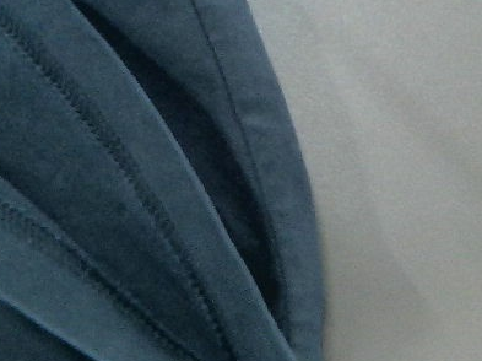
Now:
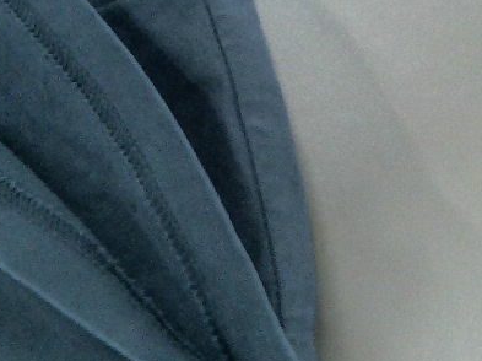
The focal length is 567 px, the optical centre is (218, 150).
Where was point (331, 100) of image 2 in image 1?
[326, 114]
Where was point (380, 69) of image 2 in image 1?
[381, 81]
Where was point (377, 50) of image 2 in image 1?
[376, 60]
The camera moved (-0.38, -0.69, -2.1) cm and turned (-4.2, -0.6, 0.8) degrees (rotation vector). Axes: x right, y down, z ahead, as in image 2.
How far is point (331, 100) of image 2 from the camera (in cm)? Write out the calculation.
In image 1: (326, 114)
Lens distortion: small
Corrected for the turn = (326, 114) rotated by (4.2, 0.6, -0.8) degrees = (332, 70)
Parallax in y = 70 - 100 = -30 px
Pixels from centre = 70 - 150 = -80 px
Depth = (focal length · move down - pixels from centre · move ahead) / parallax = (567 · (-0.69) - (-80) · (-2.1)) / (-30) = (-391.23 - 168) / (-30) = -559.23 / (-30) = 18.6 cm
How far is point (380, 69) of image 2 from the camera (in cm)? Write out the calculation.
In image 1: (381, 81)
Lens distortion: small
Corrected for the turn = (381, 81) rotated by (4.2, 0.6, -0.8) degrees = (388, 36)
Parallax in y = 36 - 69 = -33 px
Pixels from centre = 36 - 150 = -114 px
Depth = (focal length · move down - pixels from centre · move ahead) / parallax = (567 · (-0.69) - (-114) · (-2.1)) / (-33) = (-391.23 - 239.4) / (-33) = -630.63 / (-33) = 19.1 cm
